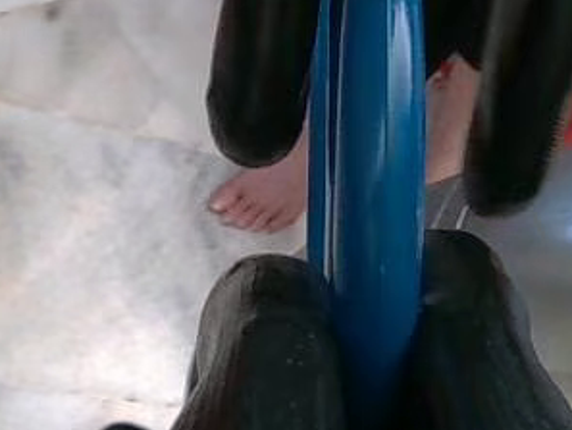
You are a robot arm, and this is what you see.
Length of the straight line joining point (170, 141) and point (259, 234) (cm)? Number only.
15.2
For this image, determine the depth of point (443, 276). In cm, please. Number only.
8.2
the camera and point (259, 234) less than 40 cm apart?
No.
What's the camera's distance to point (51, 413) (cm)? Number only.
74.0
If I'm looking through this camera, how far away is point (449, 386) (cm)? Number only.
6.6
